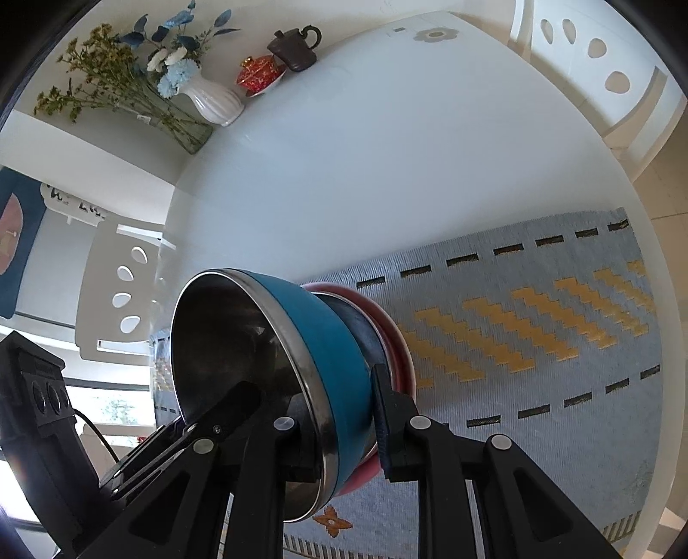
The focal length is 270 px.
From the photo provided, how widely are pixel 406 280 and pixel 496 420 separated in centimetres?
12.7

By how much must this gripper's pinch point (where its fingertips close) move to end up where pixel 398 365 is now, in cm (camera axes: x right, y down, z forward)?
(2.6, -0.2, 0.1)

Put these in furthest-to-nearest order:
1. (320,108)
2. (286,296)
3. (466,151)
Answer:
(320,108) > (466,151) > (286,296)

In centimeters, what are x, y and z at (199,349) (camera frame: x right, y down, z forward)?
(-9.0, 3.2, 14.6)

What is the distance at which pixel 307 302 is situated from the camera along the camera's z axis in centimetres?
9.8

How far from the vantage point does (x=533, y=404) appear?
0.138 m

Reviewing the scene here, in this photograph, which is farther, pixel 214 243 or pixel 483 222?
pixel 214 243

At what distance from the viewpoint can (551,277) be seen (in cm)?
15.0

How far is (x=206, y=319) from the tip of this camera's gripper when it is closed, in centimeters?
8.5

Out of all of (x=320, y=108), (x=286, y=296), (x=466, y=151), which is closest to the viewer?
(x=286, y=296)

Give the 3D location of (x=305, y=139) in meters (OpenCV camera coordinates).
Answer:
(-0.054, -0.214, 0.312)

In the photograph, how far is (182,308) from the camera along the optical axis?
0.126 m

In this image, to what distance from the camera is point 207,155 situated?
47.7 cm

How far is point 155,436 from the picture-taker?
13.1cm

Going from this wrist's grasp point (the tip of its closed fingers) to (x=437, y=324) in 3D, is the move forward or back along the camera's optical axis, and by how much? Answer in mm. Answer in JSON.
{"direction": "forward", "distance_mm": 57}

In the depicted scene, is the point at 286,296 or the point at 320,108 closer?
the point at 286,296

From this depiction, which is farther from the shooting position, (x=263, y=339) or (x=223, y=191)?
(x=223, y=191)

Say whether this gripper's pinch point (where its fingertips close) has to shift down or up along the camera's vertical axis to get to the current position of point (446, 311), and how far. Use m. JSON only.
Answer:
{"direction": "up", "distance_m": 0.027}

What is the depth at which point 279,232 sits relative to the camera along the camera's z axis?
0.287 m

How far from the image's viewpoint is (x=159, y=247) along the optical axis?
526mm

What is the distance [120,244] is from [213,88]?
40.3cm

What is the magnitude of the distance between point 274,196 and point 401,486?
0.336 metres

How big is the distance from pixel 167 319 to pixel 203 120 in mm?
484

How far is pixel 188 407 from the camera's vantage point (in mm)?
137

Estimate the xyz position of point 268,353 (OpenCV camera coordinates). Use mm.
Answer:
(-47, 34, 158)

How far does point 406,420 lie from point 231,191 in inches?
16.03

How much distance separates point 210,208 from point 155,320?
23.2 cm
